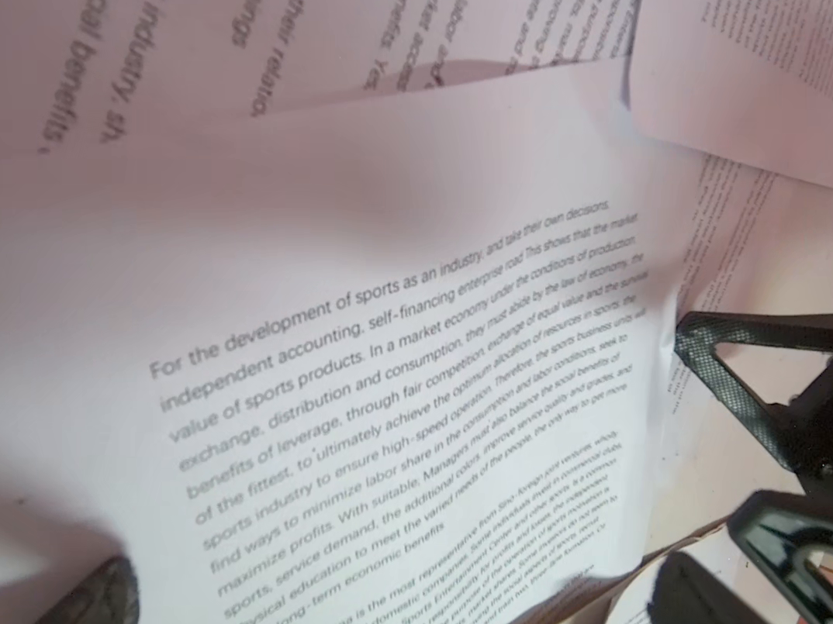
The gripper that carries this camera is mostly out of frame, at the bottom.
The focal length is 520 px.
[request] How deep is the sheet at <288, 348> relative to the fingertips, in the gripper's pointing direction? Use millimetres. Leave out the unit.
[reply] 27
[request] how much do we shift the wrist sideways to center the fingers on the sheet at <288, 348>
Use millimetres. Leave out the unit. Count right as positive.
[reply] -18
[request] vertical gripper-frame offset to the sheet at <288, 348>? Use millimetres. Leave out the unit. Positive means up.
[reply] +32
